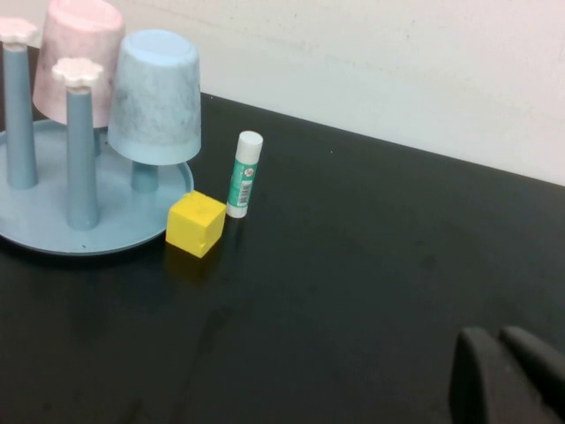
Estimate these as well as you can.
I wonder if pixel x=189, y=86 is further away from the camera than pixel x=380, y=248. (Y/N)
N
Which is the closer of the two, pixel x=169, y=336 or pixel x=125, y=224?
It looks like pixel x=169, y=336 is nearer.
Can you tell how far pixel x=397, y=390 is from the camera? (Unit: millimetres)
Roughly 345 mm.
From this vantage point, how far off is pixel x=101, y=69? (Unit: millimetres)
Estimated at 325 mm.
